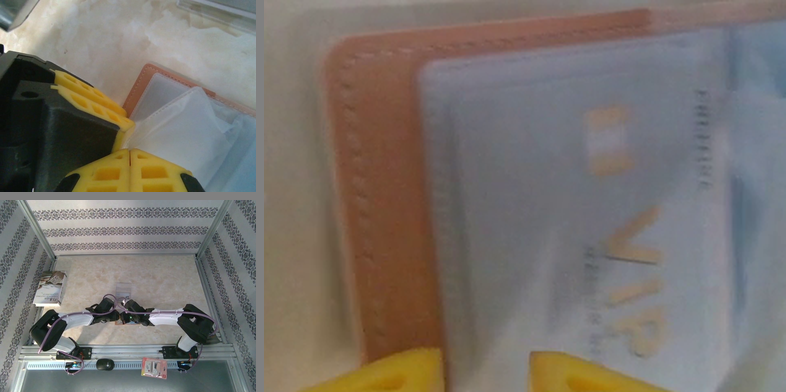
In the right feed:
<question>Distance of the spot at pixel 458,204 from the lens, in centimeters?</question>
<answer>~9.6cm</answer>
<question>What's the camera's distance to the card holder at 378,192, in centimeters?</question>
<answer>~9.1cm</answer>
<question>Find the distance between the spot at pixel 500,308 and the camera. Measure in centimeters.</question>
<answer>~10.2cm</answer>
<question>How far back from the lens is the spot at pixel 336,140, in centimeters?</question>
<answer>~8.7cm</answer>
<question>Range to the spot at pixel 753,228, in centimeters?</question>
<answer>~12.8cm</answer>
